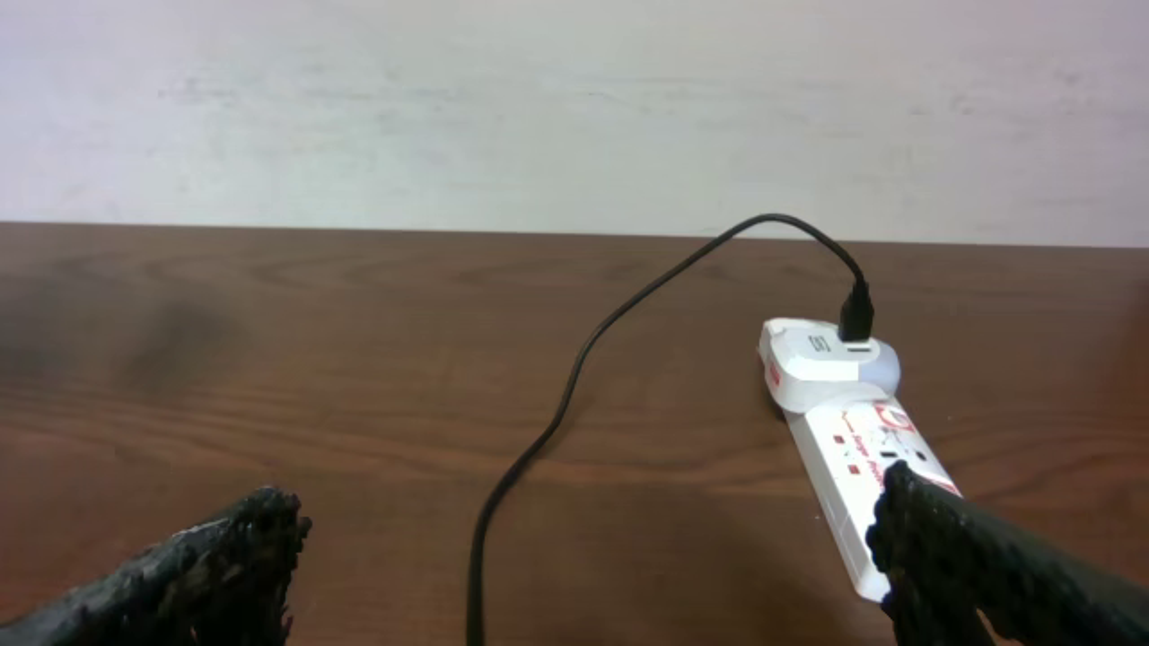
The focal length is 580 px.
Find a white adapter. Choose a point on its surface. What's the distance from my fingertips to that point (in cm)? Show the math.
Where the fingertips would meet: pixel (568, 534), depth ≈ 9.5 cm
White adapter: pixel (832, 377), depth ≈ 32.5 cm
Forward = object depth - fingertip depth = 32.5 - 9.5 = 23.0 cm
Right of the fingertips ≈ 14.7 cm
Down from the fingertips ≈ -0.3 cm
Distance = √(forward² + right² + down²) = √(23.0² + 14.7² + (-0.3)²) = 27.3 cm
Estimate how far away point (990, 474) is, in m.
0.328
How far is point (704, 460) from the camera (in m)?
0.337
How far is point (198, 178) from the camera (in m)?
0.612
